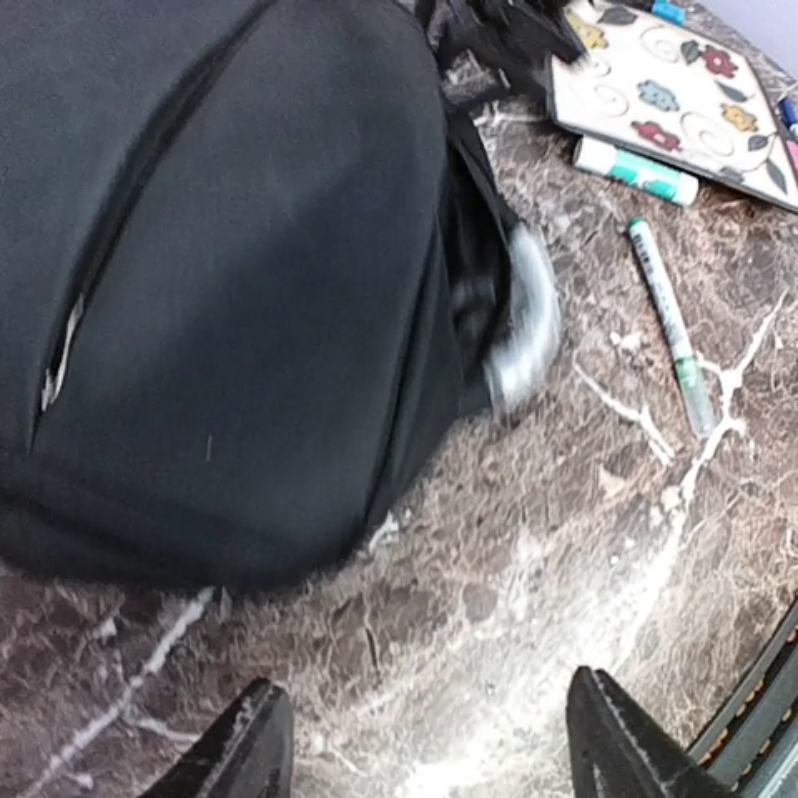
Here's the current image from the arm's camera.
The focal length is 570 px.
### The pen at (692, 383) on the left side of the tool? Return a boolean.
False

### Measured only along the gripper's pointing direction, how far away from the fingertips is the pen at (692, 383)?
19.5 centimetres

